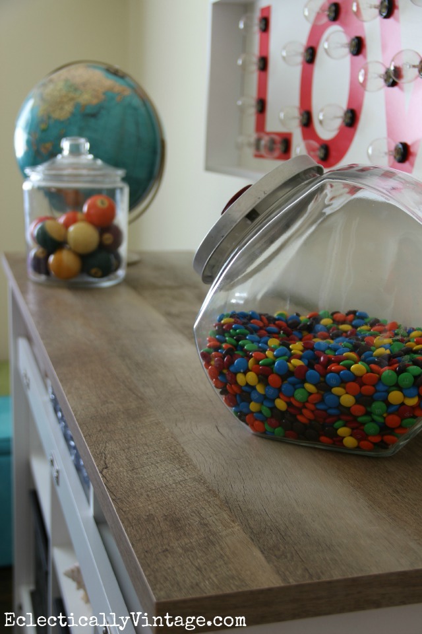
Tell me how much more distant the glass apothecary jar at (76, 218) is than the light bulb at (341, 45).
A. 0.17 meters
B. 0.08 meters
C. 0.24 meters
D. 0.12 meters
C.

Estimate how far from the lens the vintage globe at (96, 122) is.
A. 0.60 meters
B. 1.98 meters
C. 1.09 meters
B.

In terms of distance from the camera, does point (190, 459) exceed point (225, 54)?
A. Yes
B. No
B.

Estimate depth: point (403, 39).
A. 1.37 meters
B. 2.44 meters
A.

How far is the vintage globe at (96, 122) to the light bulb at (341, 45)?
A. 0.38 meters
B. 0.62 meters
B.

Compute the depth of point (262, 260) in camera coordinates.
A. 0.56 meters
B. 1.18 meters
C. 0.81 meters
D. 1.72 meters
B.

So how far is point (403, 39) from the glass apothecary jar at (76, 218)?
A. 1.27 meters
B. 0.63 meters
B.

